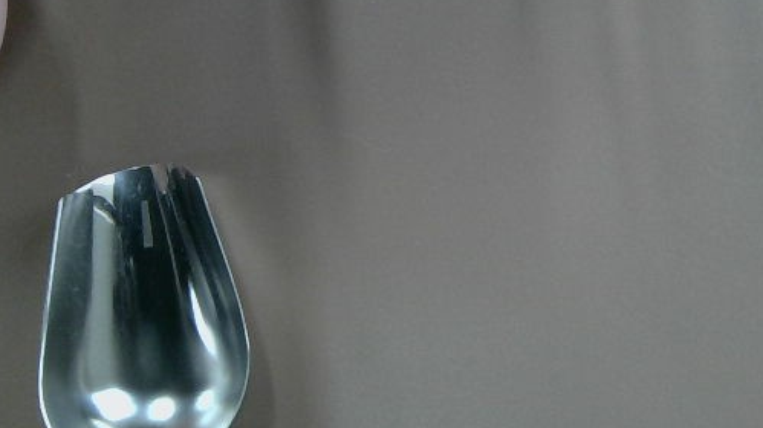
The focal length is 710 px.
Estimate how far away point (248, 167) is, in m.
0.372
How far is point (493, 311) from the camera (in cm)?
37.4
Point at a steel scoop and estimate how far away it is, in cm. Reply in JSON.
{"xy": [144, 341], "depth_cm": 33.6}
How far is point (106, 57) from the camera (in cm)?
37.1
